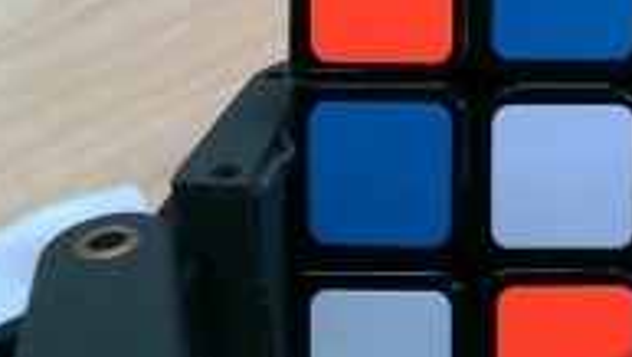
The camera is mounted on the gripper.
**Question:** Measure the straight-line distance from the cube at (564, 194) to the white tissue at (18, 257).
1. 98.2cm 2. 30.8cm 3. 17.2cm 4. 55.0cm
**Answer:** 3.

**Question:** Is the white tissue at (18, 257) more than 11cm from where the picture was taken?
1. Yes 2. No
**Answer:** 1.

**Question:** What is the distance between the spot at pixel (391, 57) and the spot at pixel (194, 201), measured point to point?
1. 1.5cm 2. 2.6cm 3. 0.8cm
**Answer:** 2.

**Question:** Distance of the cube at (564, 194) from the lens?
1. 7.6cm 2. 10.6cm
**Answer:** 1.

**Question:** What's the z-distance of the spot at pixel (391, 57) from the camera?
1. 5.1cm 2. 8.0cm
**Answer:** 2.

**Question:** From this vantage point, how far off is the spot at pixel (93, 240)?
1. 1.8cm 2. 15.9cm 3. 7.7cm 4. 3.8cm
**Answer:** 3.

